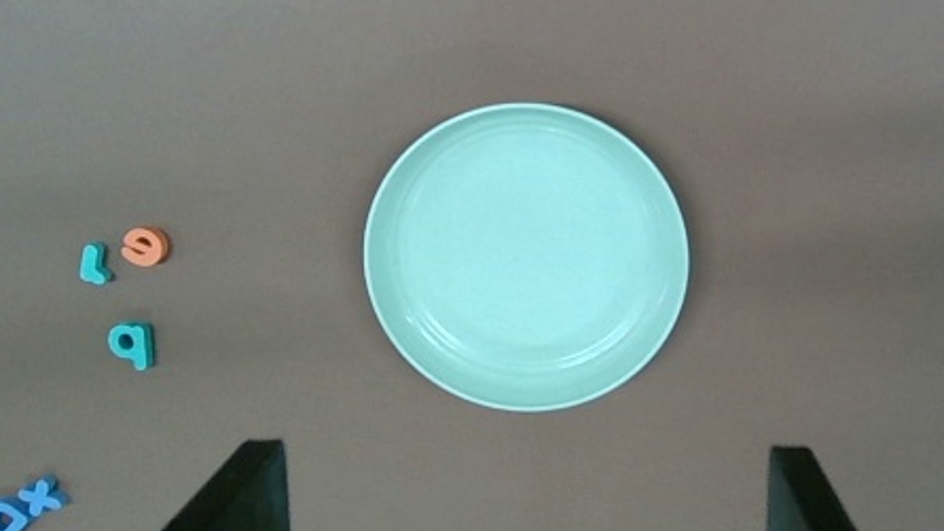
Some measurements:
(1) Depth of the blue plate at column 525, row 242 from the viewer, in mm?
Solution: around 521 millimetres
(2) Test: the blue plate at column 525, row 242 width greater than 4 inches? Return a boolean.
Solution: true
